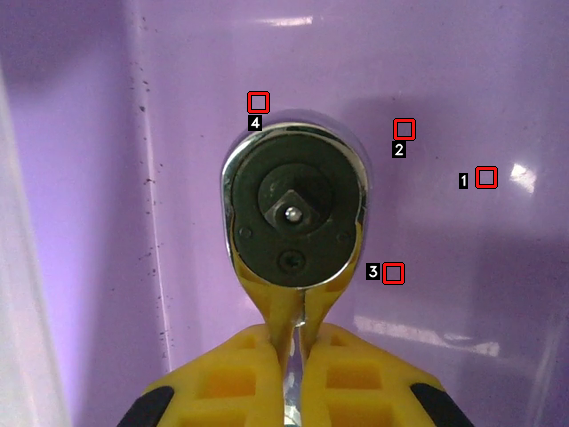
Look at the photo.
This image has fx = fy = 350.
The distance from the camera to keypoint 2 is 9.4cm.
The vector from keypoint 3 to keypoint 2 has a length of 4.4cm.
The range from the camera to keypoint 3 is 10.8cm.
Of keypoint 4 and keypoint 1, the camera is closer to keypoint 1.
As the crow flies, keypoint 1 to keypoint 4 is 7.0cm.
